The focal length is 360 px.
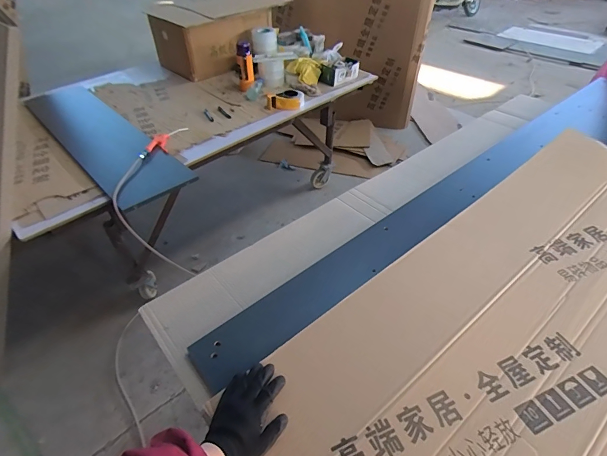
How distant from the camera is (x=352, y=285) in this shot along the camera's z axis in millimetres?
765

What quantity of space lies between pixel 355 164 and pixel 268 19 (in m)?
0.956

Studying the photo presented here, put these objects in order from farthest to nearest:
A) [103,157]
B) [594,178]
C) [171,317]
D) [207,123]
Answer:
[207,123] → [103,157] → [594,178] → [171,317]

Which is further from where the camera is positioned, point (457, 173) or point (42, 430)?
point (42, 430)

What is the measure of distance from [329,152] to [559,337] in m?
1.507

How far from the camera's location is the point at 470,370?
629mm

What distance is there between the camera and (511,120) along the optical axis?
4.235ft

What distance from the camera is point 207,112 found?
1617 mm

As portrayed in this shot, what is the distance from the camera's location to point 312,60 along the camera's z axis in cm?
180.4

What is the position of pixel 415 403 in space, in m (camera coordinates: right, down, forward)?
(0.183, 0.288, 0.589)

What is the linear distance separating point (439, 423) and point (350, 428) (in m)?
0.142

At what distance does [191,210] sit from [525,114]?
5.048ft

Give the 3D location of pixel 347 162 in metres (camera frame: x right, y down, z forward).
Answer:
(0.280, -0.422, 2.344)

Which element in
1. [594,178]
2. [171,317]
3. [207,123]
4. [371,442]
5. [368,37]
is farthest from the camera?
[368,37]

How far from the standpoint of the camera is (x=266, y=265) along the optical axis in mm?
820

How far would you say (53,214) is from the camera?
129.1 centimetres

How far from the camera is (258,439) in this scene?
537mm

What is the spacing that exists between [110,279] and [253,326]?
1.465 m

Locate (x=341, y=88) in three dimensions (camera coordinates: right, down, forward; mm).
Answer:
(180, -669, 1748)

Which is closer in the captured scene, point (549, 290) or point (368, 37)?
point (549, 290)

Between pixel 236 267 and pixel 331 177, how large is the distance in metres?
1.435

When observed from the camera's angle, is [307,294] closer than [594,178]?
Yes

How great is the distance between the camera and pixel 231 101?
5.508 feet
